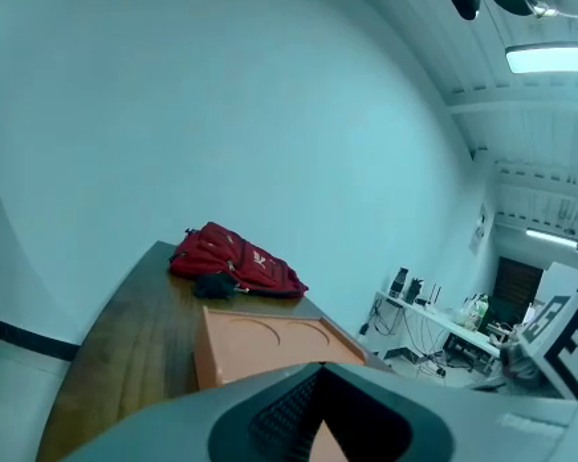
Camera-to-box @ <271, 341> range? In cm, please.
The box @ <271, 341> sits about 26.0 centimetres away.

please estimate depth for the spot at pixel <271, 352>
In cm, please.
Around 23.5 centimetres.

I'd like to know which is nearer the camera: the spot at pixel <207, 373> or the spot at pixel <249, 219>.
The spot at pixel <207, 373> sits closer.

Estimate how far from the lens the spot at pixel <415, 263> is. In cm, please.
The depth is 168.7 centimetres.

